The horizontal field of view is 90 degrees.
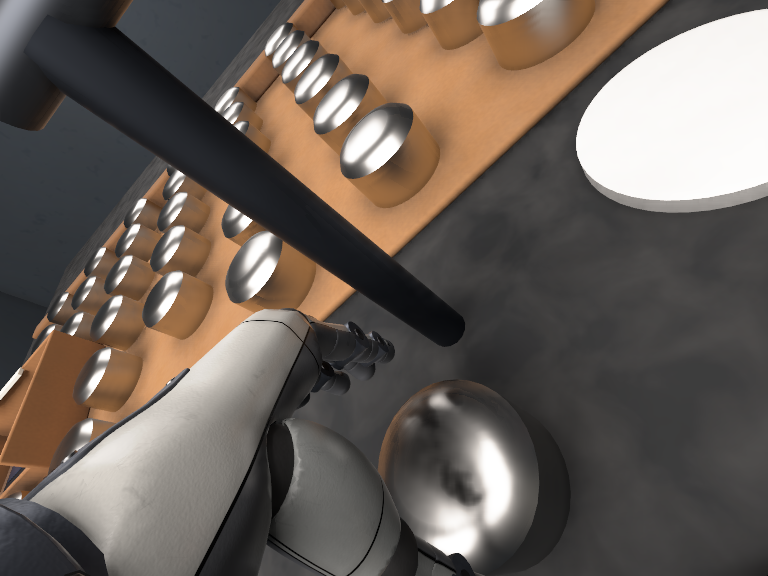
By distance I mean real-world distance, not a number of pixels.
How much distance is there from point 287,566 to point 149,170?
161.2 cm

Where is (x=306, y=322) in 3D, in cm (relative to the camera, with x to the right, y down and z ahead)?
(-2.8, 1.2, 13.8)

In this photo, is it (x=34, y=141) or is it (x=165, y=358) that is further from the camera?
(x=34, y=141)

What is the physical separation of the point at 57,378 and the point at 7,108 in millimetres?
712

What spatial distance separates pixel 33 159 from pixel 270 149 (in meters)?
1.644

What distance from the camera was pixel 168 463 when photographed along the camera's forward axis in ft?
0.226

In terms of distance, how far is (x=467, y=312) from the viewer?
28.0 centimetres

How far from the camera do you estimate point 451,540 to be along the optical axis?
0.535 feet

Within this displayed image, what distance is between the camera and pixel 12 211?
173.4 centimetres

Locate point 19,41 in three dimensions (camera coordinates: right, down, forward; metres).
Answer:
(-0.105, -0.071, 0.110)

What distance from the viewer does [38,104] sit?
12.2cm

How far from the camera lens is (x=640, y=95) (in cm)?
25.6

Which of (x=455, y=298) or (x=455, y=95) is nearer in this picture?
(x=455, y=298)

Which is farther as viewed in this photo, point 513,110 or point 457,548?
point 513,110

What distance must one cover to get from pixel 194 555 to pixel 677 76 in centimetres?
33.6

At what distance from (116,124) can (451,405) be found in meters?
0.179

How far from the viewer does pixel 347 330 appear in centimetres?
17.6

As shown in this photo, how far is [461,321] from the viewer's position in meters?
0.273

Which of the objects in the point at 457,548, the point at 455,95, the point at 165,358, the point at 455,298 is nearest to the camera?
the point at 457,548

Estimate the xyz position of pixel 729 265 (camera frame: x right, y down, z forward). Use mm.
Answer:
(175, -11, 195)

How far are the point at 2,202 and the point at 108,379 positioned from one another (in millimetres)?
1807

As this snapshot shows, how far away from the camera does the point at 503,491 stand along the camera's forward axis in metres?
0.160

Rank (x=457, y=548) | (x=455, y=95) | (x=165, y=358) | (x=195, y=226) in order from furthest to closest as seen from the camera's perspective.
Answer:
1. (x=195, y=226)
2. (x=165, y=358)
3. (x=455, y=95)
4. (x=457, y=548)
